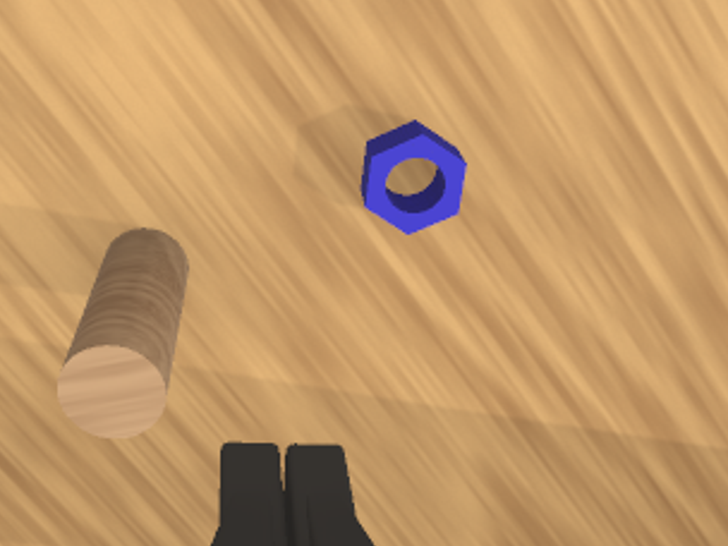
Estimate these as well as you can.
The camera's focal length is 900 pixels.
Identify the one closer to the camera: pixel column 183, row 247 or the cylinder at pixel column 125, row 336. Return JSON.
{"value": "cylinder at pixel column 125, row 336"}

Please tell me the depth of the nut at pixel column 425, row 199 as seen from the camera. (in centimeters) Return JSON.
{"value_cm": 25.9}

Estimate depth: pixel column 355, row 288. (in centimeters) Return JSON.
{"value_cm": 27.8}

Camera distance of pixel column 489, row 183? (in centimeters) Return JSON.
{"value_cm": 26.6}

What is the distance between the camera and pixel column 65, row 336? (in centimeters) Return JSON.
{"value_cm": 27.5}

